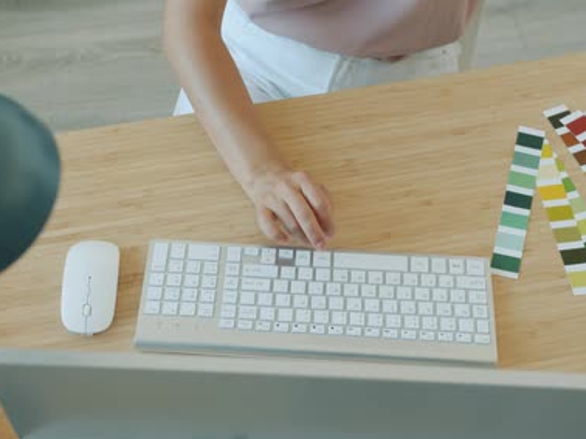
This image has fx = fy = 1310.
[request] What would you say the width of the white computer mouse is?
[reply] 0.06 metres
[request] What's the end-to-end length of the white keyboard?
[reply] 0.42 metres
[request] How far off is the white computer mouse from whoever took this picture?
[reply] 1.57 metres
